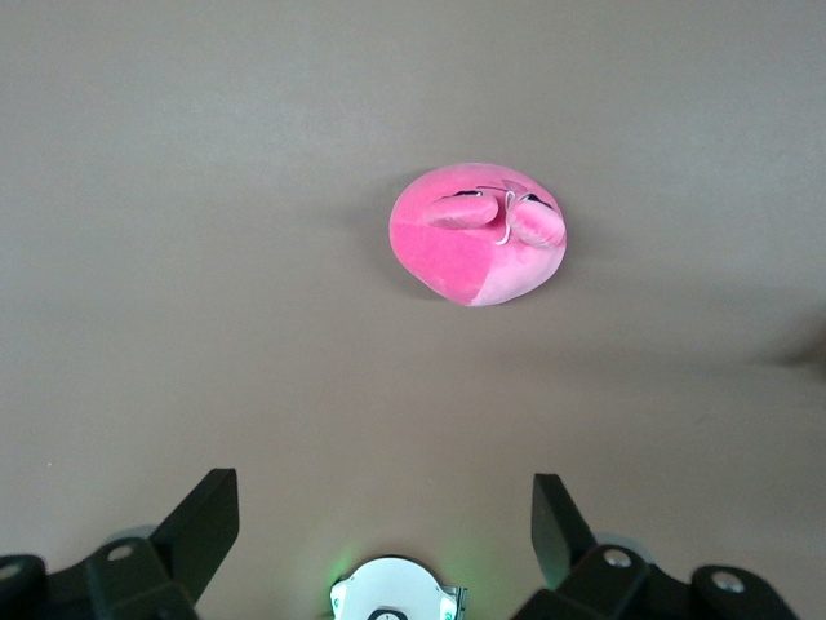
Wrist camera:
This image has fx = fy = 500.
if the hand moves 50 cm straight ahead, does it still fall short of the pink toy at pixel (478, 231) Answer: No.
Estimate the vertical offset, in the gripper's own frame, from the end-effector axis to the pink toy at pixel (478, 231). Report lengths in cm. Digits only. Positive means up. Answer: 11.2
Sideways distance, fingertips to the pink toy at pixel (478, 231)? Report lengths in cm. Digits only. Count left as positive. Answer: -6.5
